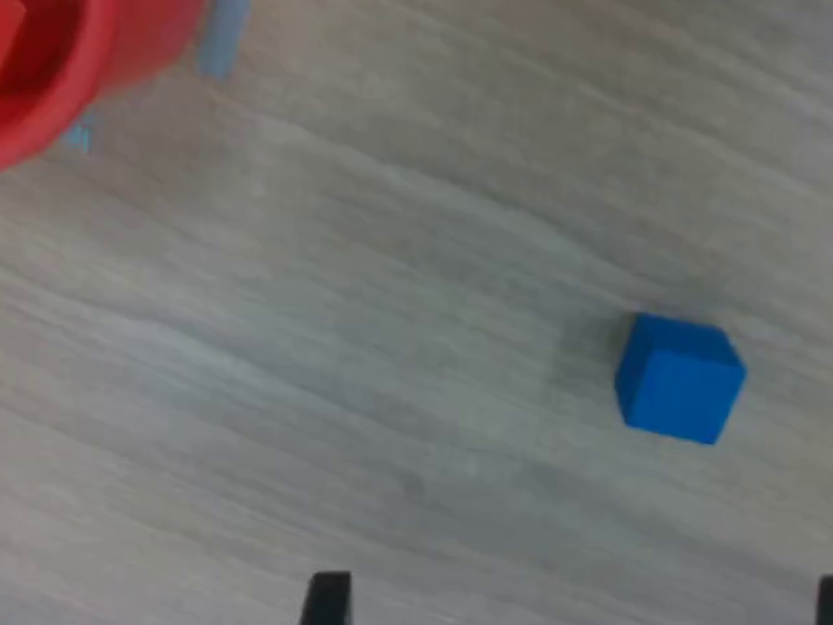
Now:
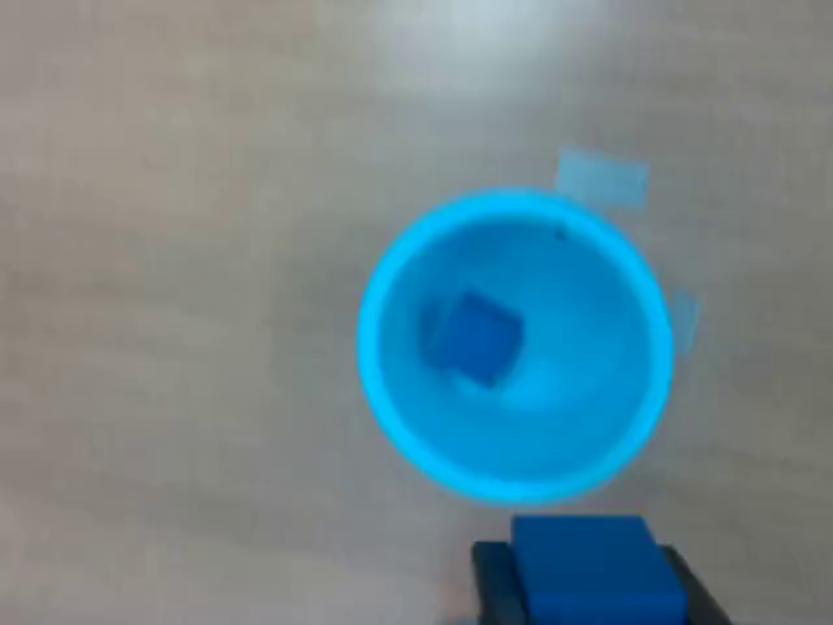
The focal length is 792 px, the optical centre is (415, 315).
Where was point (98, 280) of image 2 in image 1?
out of view
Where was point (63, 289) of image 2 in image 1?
out of view
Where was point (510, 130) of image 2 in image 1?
out of view
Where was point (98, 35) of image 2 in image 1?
out of view
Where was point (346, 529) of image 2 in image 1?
out of view
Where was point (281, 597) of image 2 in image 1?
out of view
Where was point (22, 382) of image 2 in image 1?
out of view
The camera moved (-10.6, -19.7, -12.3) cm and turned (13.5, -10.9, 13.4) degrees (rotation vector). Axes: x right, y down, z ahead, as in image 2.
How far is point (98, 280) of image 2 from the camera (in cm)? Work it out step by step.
In image 1: out of view, so can't triangulate
Estimated depth ≈ 36.4 cm
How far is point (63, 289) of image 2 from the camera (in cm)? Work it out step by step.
In image 1: out of view, so can't triangulate
Estimated depth ≈ 36.9 cm
